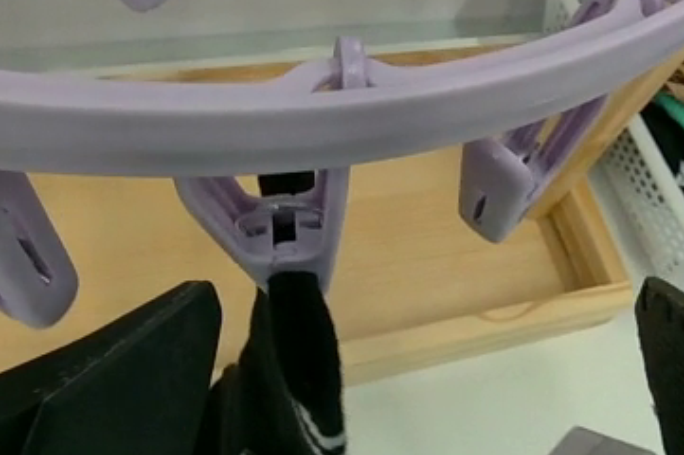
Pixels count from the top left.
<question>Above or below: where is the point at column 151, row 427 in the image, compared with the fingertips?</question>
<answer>below</answer>
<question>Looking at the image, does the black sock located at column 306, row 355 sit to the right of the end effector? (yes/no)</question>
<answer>no</answer>
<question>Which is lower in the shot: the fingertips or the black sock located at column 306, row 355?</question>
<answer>the black sock located at column 306, row 355</answer>
